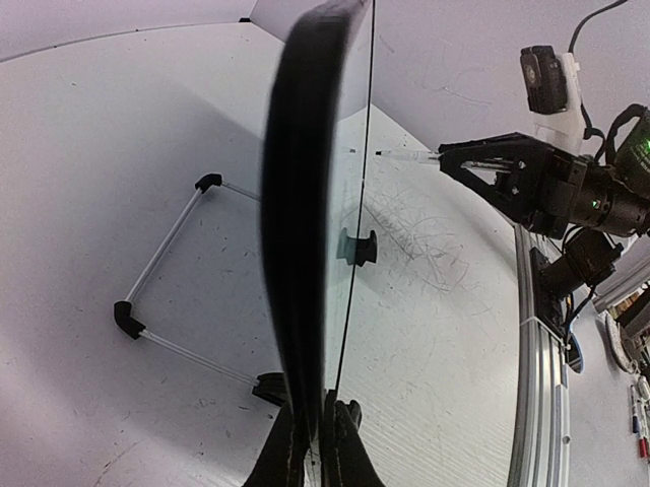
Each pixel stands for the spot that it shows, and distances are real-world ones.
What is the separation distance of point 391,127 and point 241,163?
14.62 inches

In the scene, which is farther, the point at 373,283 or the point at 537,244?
the point at 537,244

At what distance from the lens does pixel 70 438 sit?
0.429 feet

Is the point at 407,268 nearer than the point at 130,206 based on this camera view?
No

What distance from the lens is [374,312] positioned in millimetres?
302

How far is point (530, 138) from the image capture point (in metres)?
0.233

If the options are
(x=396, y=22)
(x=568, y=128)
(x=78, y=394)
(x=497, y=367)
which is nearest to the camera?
(x=78, y=394)

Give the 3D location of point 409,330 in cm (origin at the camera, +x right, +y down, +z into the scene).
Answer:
(8.8, 8.7, 31.0)

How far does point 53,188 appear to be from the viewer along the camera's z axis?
0.212 meters

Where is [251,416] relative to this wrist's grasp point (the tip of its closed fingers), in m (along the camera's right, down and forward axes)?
(-0.041, 0.060, 0.100)

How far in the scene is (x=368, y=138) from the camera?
1.725 feet

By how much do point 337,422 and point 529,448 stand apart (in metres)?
0.338

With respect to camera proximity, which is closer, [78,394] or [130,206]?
[78,394]

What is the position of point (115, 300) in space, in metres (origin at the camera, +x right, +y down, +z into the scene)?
(-0.129, 0.041, 0.194)

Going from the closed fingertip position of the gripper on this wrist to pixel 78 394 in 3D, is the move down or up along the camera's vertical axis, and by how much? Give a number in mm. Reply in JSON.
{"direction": "down", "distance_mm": 36}

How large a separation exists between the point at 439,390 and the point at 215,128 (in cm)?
34.7

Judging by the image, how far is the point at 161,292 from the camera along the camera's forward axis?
8.48 inches

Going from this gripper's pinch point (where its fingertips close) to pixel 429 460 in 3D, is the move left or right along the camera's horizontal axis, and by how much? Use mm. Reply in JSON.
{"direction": "right", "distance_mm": 90}

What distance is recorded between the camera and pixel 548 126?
0.732 ft

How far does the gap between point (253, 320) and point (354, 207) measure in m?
0.195

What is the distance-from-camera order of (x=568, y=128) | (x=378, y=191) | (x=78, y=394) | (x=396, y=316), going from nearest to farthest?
(x=78, y=394), (x=568, y=128), (x=396, y=316), (x=378, y=191)

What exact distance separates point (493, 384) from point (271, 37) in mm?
724

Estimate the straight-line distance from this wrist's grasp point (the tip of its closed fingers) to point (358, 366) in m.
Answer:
0.174

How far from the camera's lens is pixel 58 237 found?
0.194 m

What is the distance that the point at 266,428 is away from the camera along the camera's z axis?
0.193 metres

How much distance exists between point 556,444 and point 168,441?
403 millimetres

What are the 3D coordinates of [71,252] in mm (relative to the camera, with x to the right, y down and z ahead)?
(-166, 10, 195)
